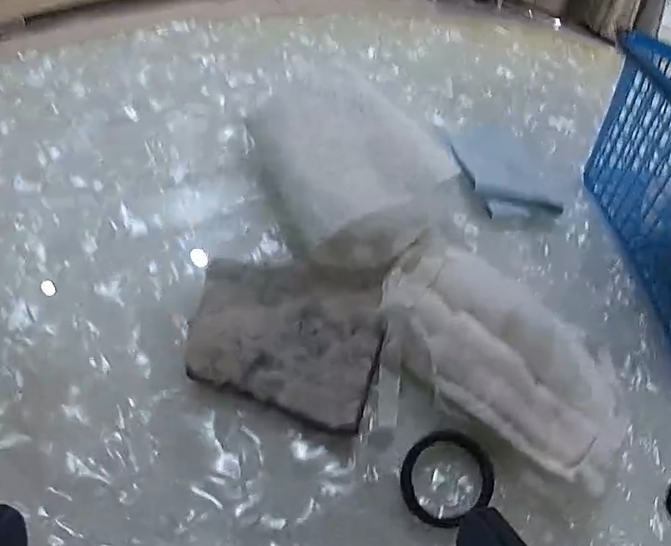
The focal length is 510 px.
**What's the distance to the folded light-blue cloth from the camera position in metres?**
0.365m.

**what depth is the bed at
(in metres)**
I can't tell, because I don't see any bed.

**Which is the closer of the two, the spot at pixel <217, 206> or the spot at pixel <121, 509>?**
The spot at pixel <121, 509>.

